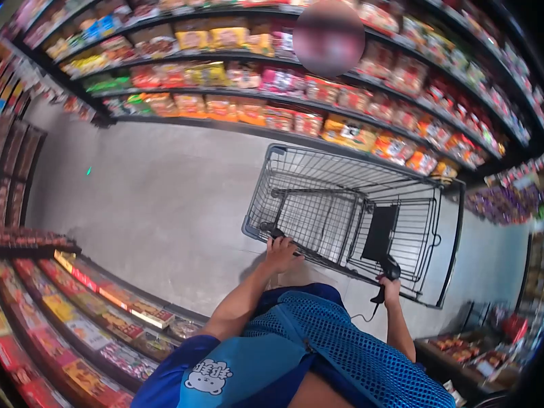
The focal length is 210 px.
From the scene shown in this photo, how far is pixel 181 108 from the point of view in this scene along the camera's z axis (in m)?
1.314

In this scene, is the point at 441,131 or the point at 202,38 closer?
the point at 202,38

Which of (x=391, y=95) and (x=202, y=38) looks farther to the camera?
(x=391, y=95)

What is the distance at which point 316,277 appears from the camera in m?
0.649

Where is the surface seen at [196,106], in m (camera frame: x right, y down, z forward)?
(-0.513, -0.685, 1.267)

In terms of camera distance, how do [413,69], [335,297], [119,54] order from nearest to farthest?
[335,297] < [413,69] < [119,54]

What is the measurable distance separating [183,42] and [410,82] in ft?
3.542

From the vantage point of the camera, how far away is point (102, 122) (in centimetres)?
148.8

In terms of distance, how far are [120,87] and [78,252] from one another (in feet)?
4.904

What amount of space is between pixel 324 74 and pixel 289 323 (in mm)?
940

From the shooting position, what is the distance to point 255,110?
1.259 meters

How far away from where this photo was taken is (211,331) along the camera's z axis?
0.968ft

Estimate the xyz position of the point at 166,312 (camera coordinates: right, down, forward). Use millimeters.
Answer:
(-699, 752, 1143)

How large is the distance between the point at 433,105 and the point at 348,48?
0.524 metres

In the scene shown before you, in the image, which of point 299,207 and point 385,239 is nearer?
point 385,239

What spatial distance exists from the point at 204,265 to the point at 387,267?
124.0 cm

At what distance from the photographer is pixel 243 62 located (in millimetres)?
868

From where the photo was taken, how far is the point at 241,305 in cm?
40.1

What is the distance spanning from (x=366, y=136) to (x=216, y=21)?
1114 mm

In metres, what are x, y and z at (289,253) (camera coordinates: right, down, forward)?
(0.055, 0.155, 0.642)

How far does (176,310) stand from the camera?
4.043 ft

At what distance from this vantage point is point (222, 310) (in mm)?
380

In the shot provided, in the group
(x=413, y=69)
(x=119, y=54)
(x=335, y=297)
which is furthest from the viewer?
(x=119, y=54)
